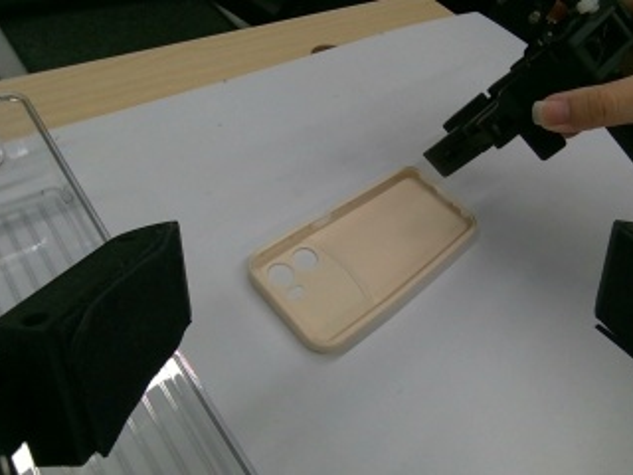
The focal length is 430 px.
object width the beige phone case: 0.085 meters
